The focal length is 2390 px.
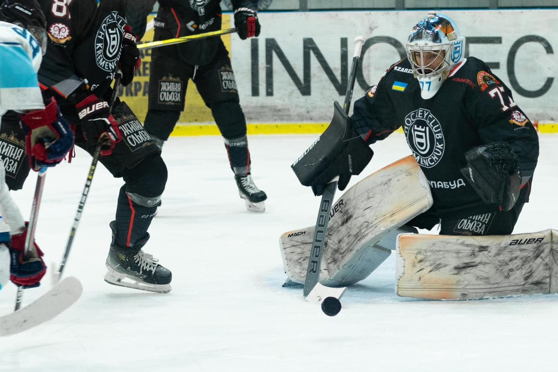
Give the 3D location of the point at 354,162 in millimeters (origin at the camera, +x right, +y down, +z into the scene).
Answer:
(256, -79, 8087)

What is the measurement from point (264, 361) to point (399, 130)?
1183 centimetres

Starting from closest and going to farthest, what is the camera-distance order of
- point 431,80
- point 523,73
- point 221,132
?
point 431,80 → point 221,132 → point 523,73

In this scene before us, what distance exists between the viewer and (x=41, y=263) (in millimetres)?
6407

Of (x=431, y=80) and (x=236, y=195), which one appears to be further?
(x=236, y=195)

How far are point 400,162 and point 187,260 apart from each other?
1.53 m

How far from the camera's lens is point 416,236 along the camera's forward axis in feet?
24.9

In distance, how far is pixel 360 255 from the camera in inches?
308

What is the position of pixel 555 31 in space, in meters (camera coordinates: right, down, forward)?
(1.98, -1.10, 17.06)

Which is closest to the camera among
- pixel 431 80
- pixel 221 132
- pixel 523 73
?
pixel 431 80

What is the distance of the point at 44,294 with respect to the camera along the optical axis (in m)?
6.04

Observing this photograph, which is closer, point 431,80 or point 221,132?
point 431,80

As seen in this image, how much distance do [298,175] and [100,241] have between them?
7.24 feet

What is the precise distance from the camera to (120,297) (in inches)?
317

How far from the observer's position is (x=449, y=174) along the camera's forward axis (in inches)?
308

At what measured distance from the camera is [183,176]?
535 inches

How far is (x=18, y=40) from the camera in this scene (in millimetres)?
5928

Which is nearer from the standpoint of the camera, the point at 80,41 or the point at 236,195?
the point at 80,41

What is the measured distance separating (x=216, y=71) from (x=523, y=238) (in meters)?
4.40

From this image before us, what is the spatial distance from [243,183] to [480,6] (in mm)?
7930

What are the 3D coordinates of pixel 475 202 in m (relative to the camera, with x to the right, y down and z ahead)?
(0.65, 0.06, 7.87)

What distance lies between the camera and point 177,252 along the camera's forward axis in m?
9.56

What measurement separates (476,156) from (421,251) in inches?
16.4
